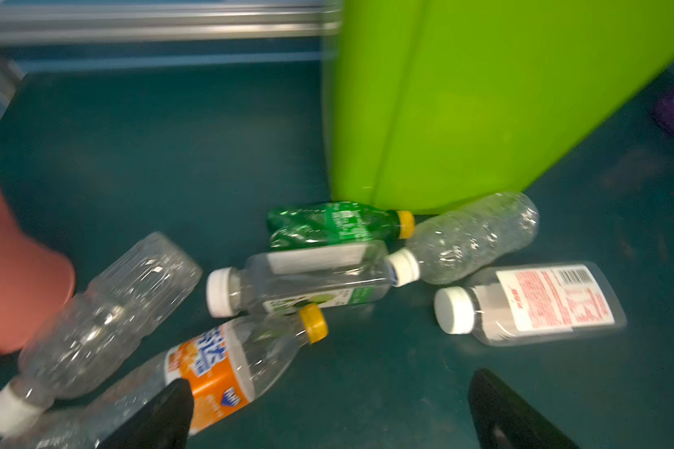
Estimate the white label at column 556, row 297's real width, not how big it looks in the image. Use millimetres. 53 millimetres
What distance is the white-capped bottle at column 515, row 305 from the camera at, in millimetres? 236 millimetres
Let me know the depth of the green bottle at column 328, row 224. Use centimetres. 26.7 centimetres
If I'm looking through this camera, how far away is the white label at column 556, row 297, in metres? 0.241 metres
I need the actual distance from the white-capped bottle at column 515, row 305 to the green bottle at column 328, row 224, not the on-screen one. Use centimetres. 17.7 centimetres
